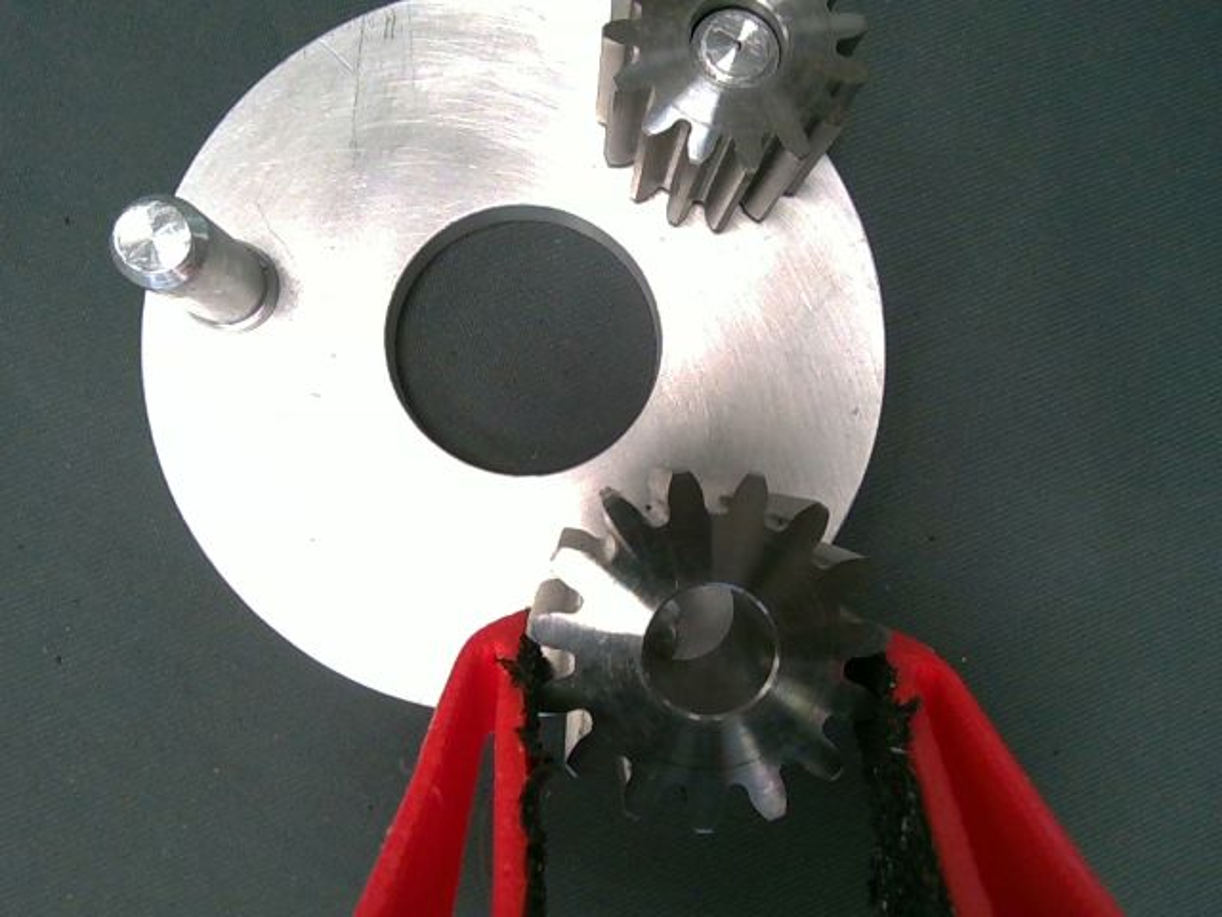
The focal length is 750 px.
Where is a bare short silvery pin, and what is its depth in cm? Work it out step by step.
Location: (182, 258)
Opposite edges: (121, 216), (261, 309)
Size in pixels = √((261 − 121)² + (309 − 216)²) = 168 px
Actual size ≈ 2.6 cm
Distance = focal length × actual size / size in pixels = 750 × 2.6 / 168 = 11.6 cm
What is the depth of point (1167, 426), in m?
0.151
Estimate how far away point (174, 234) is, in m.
0.107
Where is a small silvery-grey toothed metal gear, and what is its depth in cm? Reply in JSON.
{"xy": [701, 669], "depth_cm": 8.3}
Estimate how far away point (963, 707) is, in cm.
7.7
